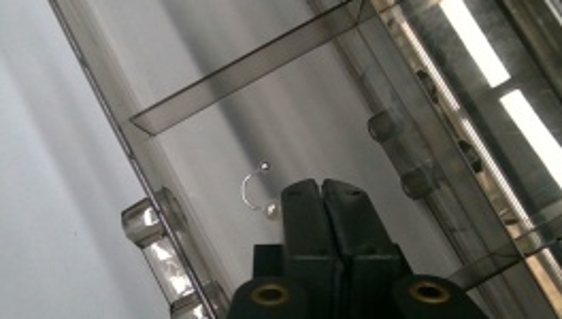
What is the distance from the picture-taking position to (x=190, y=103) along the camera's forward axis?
199 mm

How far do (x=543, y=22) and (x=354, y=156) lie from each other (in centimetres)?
10.6

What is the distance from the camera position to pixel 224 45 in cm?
20.4

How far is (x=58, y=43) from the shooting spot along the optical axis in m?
0.203

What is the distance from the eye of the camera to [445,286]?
6.9 cm

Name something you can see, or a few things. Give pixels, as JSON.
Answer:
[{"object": "latch", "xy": [169, 271]}, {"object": "small silver hoop earring", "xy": [256, 190]}]

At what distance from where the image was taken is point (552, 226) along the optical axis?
0.391 ft

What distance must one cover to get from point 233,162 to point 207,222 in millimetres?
27

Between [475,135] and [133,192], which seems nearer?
[475,135]

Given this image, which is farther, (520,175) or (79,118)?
(79,118)

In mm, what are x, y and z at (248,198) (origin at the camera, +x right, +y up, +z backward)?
(-14, -17, -193)

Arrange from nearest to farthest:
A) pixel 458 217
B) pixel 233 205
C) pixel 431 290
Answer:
pixel 431 290
pixel 458 217
pixel 233 205

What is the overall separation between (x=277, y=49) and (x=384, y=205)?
81 mm

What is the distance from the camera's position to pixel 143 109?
0.652ft

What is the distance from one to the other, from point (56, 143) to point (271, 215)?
0.096 m

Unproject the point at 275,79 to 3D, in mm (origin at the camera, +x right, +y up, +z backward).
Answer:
(-2, 34, -201)

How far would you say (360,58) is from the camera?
0.585 ft

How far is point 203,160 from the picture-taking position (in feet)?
0.640
